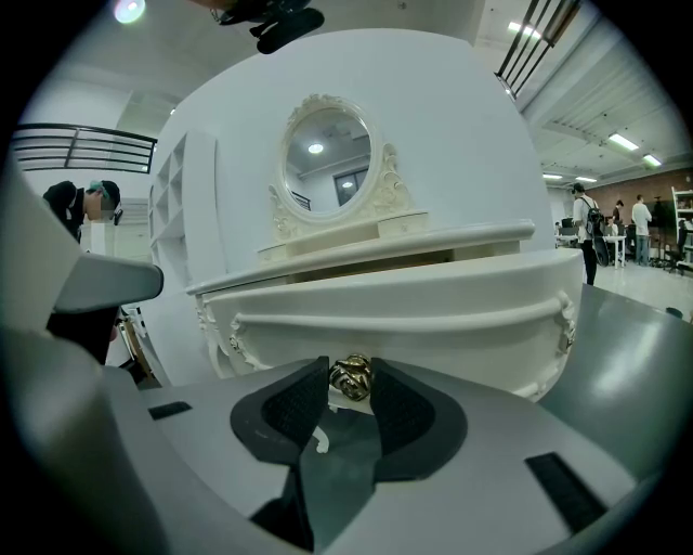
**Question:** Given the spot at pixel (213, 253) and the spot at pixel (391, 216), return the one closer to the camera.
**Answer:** spot at pixel (391, 216)

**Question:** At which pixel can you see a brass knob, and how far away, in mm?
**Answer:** (351, 378), 93 mm

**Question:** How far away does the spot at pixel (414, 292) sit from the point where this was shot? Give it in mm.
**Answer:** 87

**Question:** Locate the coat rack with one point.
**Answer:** Not in this picture

